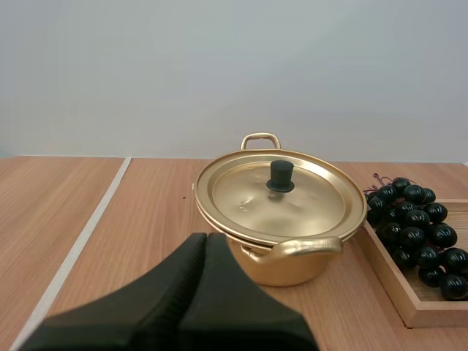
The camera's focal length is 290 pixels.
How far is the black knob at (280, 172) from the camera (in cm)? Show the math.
True size ≈ 3.2 cm
Edges: (280, 160), (280, 192)
Size in the image = 192 - 160 = 32 px
Depth = focal length × true size / size in the image = 290 × 3.2 / 32 = 29.0 cm
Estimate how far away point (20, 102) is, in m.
0.42
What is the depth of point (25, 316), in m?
0.23
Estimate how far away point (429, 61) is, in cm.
42.4
